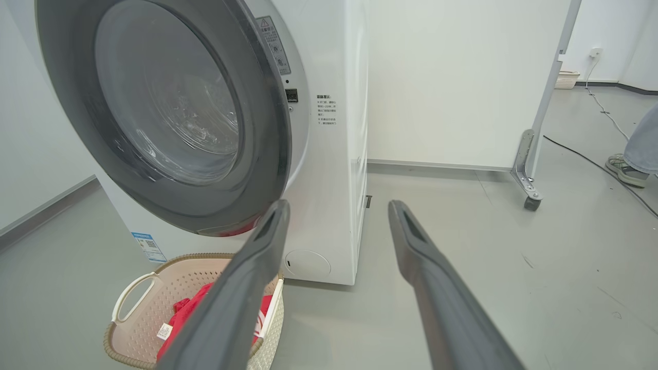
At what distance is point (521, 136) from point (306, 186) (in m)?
0.849

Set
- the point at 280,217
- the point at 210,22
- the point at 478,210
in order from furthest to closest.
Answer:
the point at 478,210
the point at 210,22
the point at 280,217

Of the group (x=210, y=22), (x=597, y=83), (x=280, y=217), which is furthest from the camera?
(x=597, y=83)

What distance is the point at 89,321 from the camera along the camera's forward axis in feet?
1.927

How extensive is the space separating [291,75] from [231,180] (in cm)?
19.9

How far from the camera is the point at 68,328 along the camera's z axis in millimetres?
571

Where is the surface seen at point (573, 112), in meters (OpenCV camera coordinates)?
(1.707, -0.631, 1.677)

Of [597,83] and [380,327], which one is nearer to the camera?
[380,327]

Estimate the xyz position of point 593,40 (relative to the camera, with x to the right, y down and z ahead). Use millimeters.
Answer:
(2326, -1429, 2049)

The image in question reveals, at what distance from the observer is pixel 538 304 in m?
0.566

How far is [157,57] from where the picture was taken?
418 millimetres

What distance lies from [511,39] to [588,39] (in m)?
2.397

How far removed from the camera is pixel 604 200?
0.865 m

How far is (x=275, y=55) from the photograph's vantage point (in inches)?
14.62

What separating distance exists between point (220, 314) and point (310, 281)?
2.052ft

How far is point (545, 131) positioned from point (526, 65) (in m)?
0.928

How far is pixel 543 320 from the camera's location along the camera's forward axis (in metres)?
0.534

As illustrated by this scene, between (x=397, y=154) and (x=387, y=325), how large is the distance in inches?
26.60

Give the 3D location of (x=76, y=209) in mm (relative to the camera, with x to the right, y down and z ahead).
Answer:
(-1059, 27, 1009)

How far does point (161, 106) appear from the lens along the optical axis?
47.8 cm

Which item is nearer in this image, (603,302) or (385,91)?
(603,302)

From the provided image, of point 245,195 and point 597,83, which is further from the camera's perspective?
point 597,83

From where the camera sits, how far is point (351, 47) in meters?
0.354
